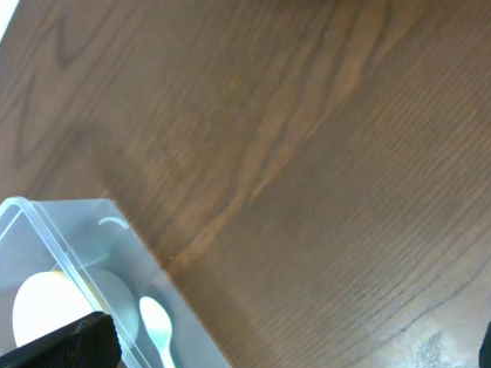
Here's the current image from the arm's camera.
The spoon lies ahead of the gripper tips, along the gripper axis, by 0.24 metres.
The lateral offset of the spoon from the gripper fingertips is 0.14 metres left.
